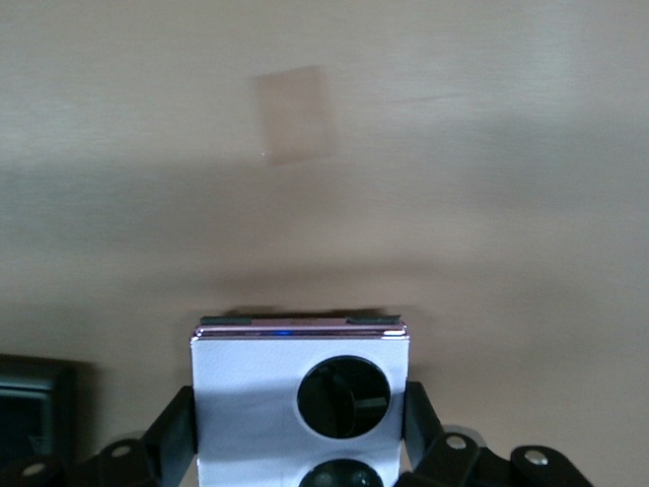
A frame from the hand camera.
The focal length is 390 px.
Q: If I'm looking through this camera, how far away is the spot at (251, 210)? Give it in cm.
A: Looks like 13.7 centimetres.
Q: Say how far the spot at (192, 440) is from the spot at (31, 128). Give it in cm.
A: It comes to 12.0 centimetres.
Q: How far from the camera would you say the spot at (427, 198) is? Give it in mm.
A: Approximately 140 millimetres.
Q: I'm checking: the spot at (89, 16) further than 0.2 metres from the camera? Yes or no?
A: no
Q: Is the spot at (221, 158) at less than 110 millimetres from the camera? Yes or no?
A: no
